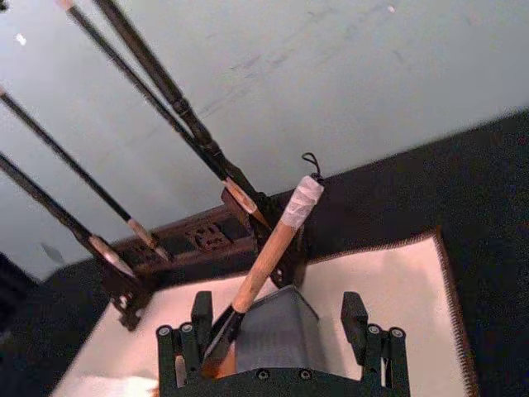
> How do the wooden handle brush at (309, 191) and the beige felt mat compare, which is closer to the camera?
The wooden handle brush.
